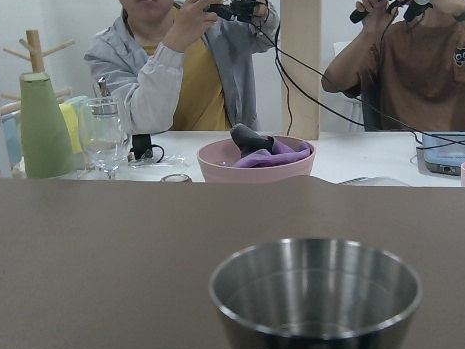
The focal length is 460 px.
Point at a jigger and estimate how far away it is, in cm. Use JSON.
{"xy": [315, 310], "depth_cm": 17.0}
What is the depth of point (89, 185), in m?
0.613
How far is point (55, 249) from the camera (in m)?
0.450
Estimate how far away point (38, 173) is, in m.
0.702
